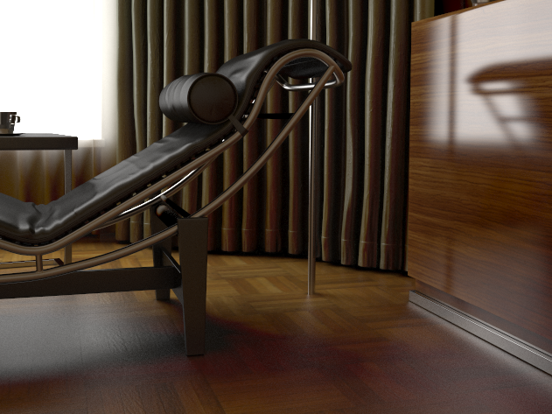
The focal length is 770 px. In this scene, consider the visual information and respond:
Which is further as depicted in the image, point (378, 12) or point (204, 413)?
point (378, 12)

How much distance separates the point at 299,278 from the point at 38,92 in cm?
157

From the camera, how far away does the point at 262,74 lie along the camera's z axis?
199 centimetres

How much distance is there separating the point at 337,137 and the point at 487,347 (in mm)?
1284

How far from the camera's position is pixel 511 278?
1.91 meters

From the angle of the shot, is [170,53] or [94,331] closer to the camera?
[94,331]

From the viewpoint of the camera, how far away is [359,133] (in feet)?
9.80

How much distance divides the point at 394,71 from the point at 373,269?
78 cm

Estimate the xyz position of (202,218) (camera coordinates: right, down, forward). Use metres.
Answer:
(-0.18, 0.03, 1.92)

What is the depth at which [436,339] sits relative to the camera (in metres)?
2.08

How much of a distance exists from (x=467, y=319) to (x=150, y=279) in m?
0.89

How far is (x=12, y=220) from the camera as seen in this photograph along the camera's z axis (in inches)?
75.0

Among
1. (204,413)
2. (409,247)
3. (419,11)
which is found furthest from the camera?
(419,11)

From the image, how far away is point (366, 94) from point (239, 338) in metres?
1.22

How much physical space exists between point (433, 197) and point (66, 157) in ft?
4.48

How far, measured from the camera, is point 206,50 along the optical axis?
3.27 meters

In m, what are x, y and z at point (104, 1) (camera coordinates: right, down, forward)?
(-0.79, -0.95, 3.57)

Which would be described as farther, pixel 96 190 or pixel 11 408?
pixel 96 190

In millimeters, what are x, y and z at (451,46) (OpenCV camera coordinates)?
(502, -457, 2156)

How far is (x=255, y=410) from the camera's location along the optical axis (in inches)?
63.0

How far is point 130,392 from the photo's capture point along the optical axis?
1.71m

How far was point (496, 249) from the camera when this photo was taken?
1.97 metres

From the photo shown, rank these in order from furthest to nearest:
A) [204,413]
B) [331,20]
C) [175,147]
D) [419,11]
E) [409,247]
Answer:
[331,20], [419,11], [409,247], [175,147], [204,413]
